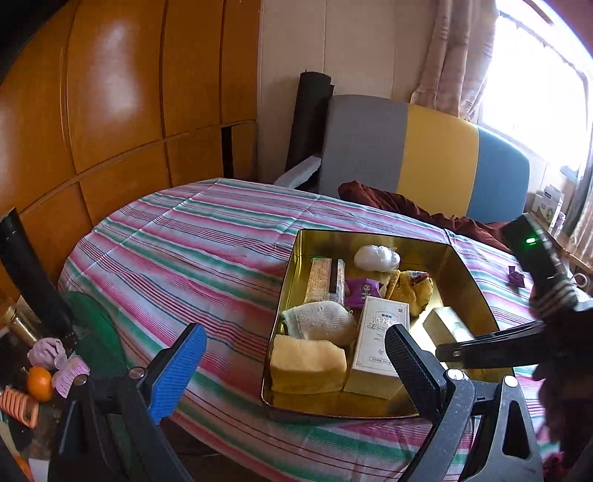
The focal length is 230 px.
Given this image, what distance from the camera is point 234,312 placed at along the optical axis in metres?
0.287

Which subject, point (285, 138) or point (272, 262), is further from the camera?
point (285, 138)

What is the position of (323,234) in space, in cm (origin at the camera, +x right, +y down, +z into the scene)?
(4.7, -3.9, 36.1)

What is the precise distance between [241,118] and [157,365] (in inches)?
52.78

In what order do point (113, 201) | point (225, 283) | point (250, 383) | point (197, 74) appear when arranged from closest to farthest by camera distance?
point (250, 383), point (225, 283), point (113, 201), point (197, 74)

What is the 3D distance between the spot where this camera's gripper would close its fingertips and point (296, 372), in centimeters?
6.3

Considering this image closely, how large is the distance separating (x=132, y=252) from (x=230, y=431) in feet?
1.278

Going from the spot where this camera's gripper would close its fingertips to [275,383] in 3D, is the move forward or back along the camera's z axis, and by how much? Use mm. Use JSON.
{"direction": "forward", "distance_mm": 49}

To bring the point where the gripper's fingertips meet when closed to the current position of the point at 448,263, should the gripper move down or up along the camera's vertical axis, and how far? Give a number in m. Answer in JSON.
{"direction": "up", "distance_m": 0.029}

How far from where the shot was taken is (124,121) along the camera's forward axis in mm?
476

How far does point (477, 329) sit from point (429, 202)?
2.792ft

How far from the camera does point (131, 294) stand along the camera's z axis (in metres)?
0.290

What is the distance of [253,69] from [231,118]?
0.405 meters

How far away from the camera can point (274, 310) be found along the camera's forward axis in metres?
0.293

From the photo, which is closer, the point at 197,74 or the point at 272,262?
the point at 272,262

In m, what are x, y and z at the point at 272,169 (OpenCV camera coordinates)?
(-0.145, -0.591, 1.418)

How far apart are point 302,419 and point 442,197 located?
3.514 ft

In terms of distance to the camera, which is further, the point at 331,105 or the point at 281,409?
the point at 331,105

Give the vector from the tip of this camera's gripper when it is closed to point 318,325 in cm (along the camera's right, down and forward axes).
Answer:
(2.4, 3.2, 9.1)

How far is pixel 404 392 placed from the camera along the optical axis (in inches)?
7.67

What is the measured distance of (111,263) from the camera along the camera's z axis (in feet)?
1.151

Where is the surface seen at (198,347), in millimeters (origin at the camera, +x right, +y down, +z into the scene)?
(-48, 44, 101)

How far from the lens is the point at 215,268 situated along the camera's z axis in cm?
35.5

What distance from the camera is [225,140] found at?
1.028 meters

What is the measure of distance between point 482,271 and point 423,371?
0.455m

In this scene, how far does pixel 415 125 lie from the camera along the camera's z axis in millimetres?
796

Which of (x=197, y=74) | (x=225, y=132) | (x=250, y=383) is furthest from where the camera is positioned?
(x=225, y=132)
